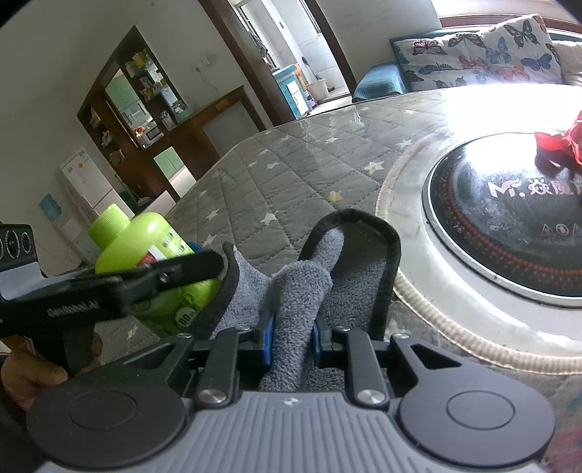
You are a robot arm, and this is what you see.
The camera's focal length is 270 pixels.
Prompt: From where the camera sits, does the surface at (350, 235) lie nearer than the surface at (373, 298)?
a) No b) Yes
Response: a) No

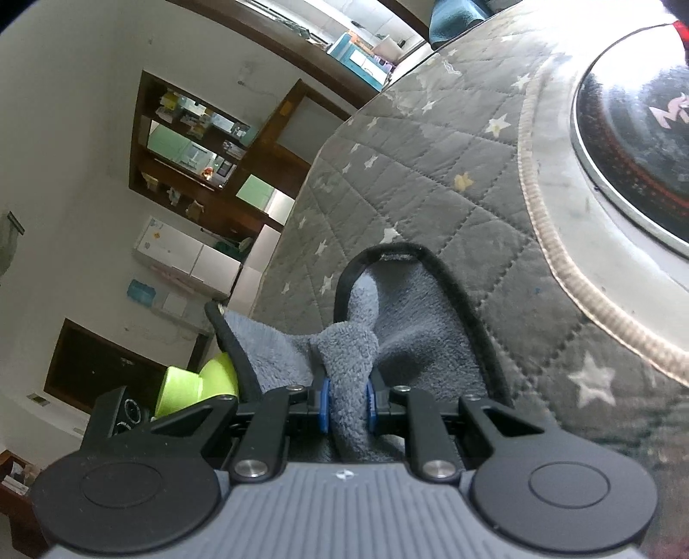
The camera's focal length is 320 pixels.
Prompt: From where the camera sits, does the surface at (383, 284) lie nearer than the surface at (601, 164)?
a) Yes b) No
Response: b) No

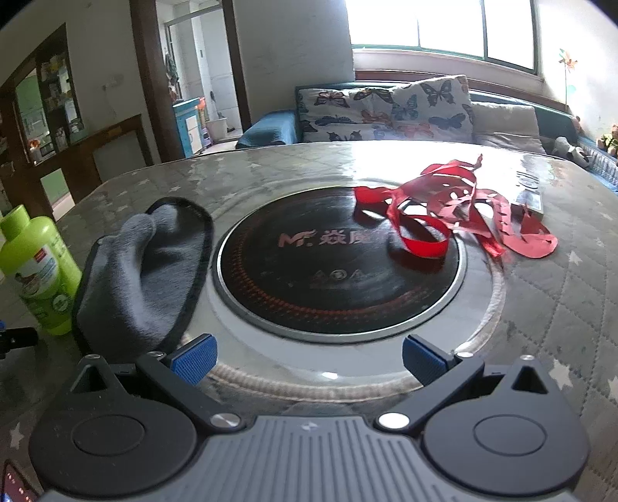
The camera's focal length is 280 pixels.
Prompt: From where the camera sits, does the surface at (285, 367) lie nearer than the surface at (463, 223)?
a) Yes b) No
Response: a) Yes

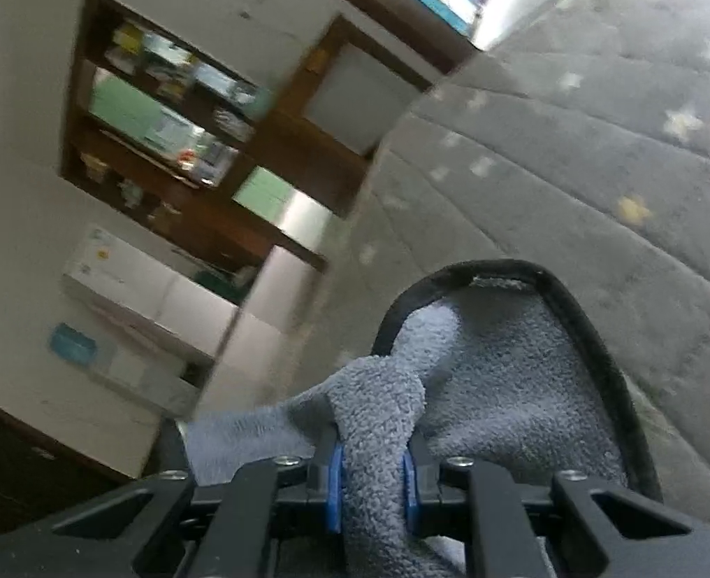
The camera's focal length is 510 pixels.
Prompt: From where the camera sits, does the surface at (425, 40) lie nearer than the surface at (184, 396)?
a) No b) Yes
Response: b) Yes

